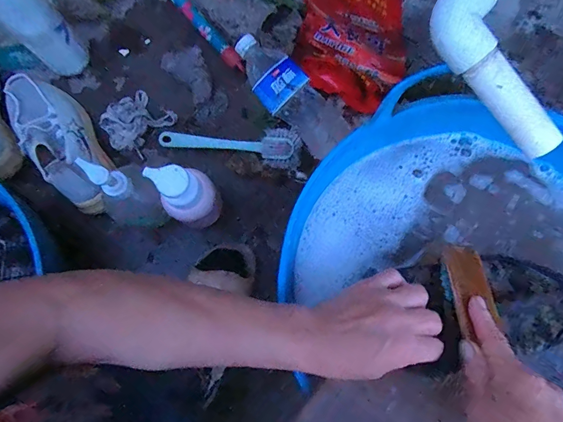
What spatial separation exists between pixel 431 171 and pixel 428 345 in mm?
222

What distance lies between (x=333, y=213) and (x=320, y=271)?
6.9cm

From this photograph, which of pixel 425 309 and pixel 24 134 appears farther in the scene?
pixel 24 134

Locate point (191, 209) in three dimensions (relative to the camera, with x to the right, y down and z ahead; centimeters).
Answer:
(-10.8, -0.2, 43.7)

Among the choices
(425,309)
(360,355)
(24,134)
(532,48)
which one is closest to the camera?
(360,355)

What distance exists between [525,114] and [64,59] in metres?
0.628

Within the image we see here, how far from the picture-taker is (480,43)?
23.0cm

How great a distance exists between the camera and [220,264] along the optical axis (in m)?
0.523

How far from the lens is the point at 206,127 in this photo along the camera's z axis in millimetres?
582

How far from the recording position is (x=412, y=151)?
0.440 metres

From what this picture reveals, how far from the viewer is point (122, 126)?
1.772 ft

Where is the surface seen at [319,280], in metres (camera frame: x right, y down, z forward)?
(0.042, 0.077, 0.402)

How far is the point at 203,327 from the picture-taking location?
0.830 feet

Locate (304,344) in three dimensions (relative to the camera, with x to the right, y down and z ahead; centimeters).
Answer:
(1.8, 10.3, 28.1)

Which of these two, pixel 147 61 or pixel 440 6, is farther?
pixel 147 61

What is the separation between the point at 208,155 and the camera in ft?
1.842

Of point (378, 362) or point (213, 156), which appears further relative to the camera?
point (213, 156)

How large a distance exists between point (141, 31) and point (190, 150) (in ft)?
0.767

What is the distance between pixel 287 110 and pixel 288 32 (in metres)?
0.158

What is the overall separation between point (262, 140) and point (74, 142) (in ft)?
0.881

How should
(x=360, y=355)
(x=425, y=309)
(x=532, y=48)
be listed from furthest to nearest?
1. (x=532, y=48)
2. (x=425, y=309)
3. (x=360, y=355)

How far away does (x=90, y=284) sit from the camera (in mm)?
232

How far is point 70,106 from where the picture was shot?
555 mm
